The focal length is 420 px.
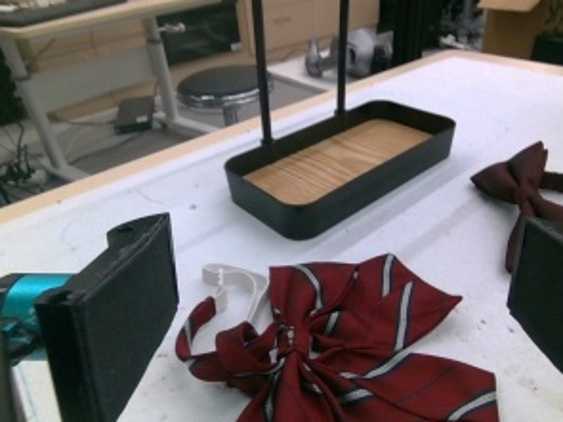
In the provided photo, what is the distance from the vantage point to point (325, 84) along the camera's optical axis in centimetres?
251.3

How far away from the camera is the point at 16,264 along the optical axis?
300 mm

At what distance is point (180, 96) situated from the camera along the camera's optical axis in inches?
53.41

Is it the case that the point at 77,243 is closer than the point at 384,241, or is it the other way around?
the point at 384,241

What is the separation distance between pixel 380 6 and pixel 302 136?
335.5cm

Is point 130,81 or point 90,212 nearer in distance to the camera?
point 90,212

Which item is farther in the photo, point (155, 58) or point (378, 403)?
point (155, 58)

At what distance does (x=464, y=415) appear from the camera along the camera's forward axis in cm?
17.3

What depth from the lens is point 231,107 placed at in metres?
1.308

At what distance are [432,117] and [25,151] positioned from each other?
2.097m

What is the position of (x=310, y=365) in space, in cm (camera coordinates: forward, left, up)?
(19.1, -1.3, -7.2)

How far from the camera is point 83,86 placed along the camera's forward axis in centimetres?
177.3

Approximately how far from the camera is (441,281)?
0.248m

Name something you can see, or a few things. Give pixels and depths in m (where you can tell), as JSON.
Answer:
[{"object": "black tray", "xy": [340, 168], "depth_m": 0.354}, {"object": "red striped bow tie", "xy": [346, 356]}]

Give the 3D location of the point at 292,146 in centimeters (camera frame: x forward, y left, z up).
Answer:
(37.8, -1.1, 5.9)

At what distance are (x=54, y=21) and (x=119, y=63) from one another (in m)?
0.636

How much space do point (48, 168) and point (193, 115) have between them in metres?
0.729

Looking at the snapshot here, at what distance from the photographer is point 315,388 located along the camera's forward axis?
184 millimetres
